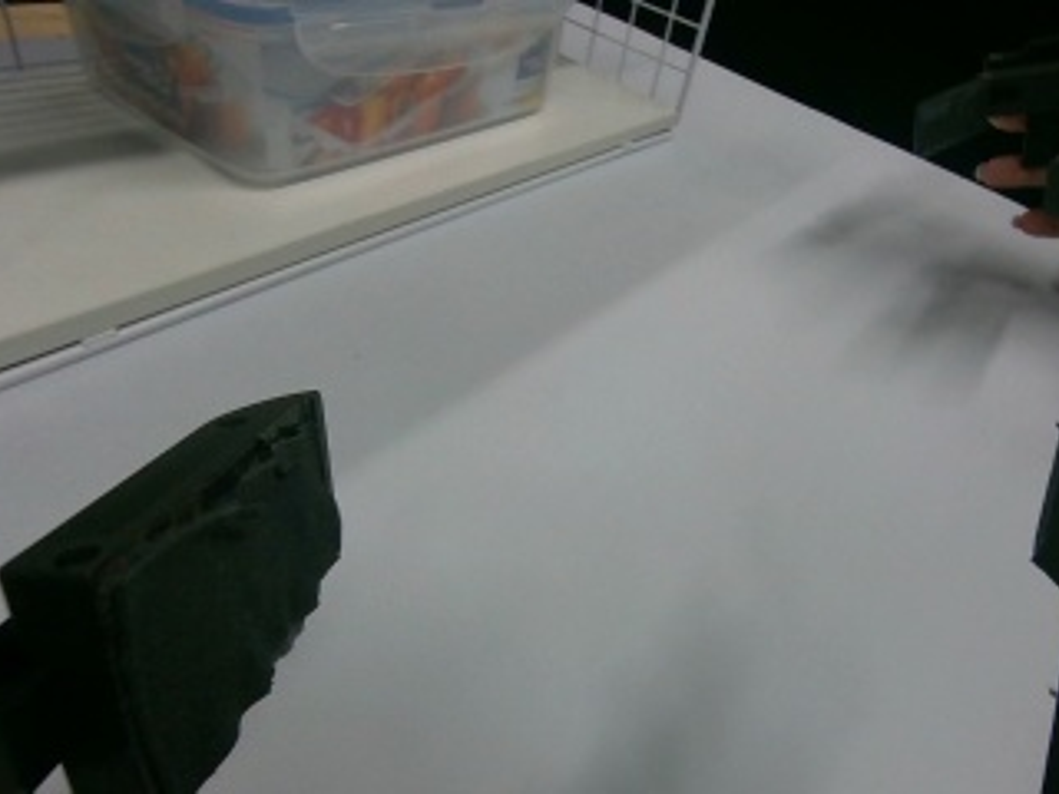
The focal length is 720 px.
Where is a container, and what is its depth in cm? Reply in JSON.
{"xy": [306, 87], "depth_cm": 25.6}
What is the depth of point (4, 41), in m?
0.313
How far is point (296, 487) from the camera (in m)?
0.078
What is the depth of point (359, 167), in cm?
29.9
